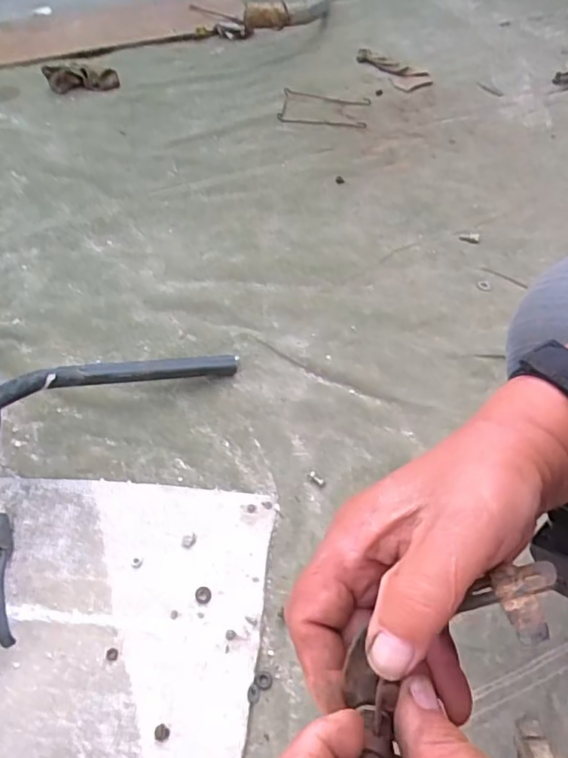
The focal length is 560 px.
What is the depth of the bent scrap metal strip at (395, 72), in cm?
125.9
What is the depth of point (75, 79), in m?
1.16
